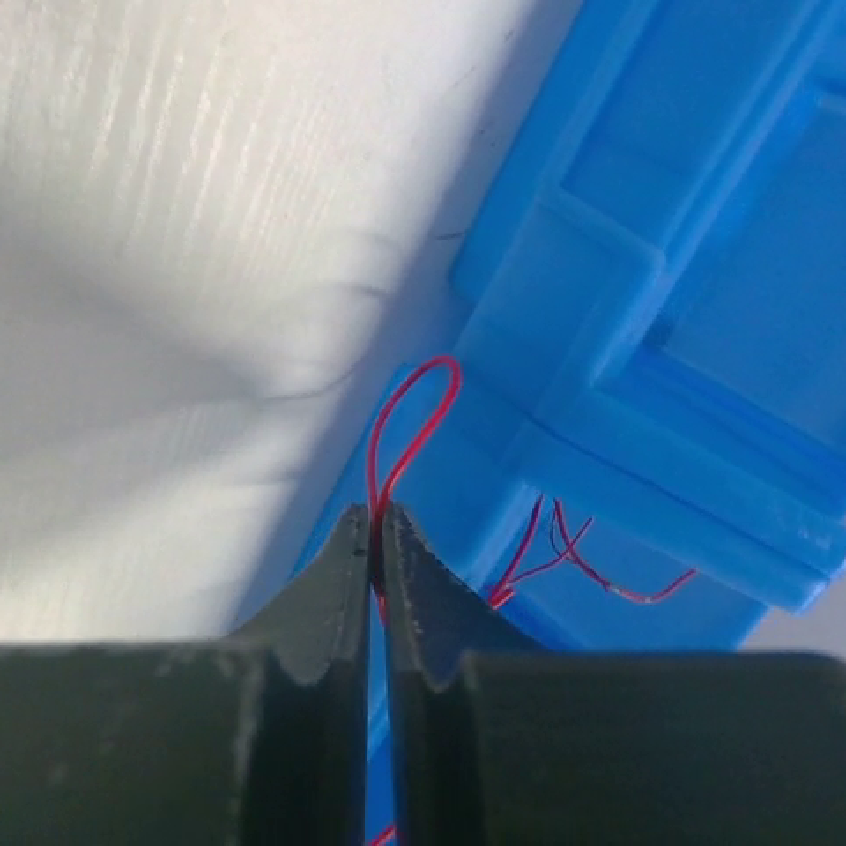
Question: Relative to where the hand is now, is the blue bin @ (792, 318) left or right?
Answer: right

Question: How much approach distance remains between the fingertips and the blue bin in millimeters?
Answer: 157

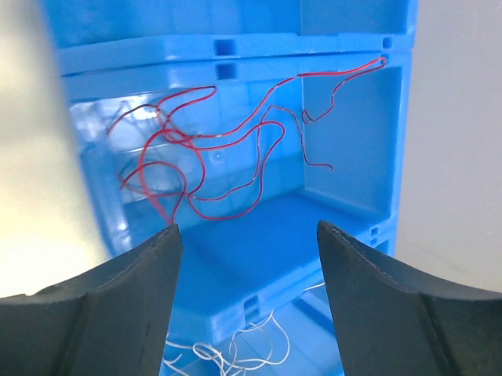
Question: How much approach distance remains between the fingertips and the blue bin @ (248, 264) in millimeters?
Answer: 23

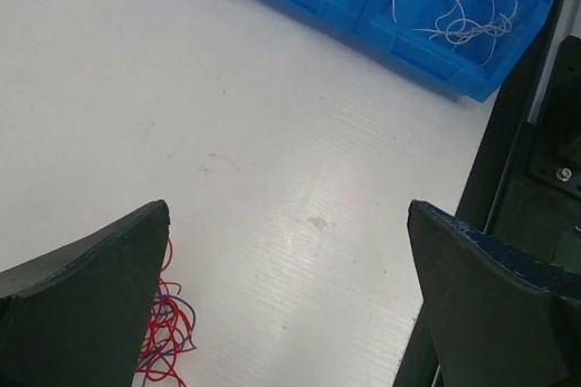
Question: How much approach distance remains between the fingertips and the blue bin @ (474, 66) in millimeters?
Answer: 257

